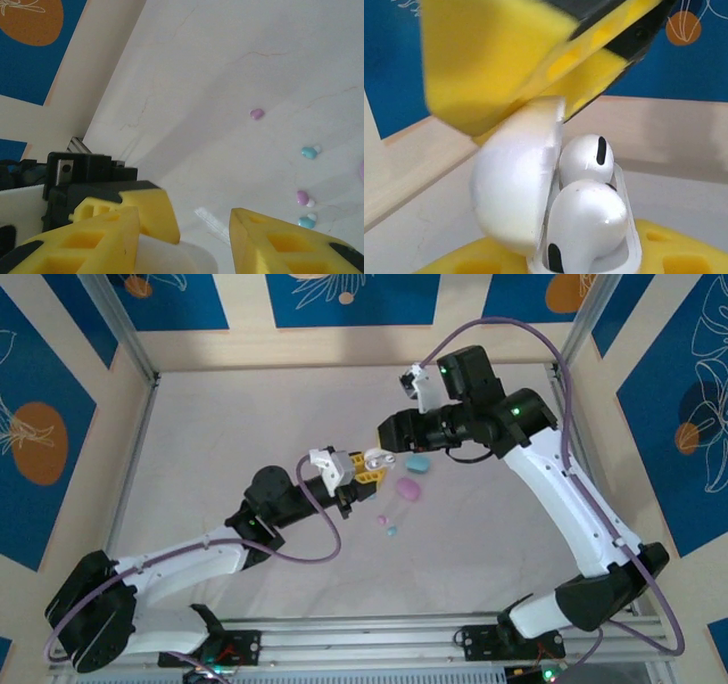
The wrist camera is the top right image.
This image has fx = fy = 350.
1. Camera distance of the point at (x=713, y=60)? Measure in m.
0.579 meters
2. Could you estimate how far the point at (x=480, y=118) is from the camera? Measure in m.
0.079 meters
3. I want the depth gap: how far behind the point at (x=595, y=163) is the point at (x=390, y=252)? Measure in m.
0.486 meters
4. Looking at this photo, what's the depth of the point at (x=719, y=116)? Measure in m.
0.614 meters
5. Depth estimate for the point at (x=484, y=159), please. Measure in m.
0.068 meters
6. Now find how far the point at (x=713, y=60) is from the point at (x=458, y=115). Measure in m.
0.601 meters
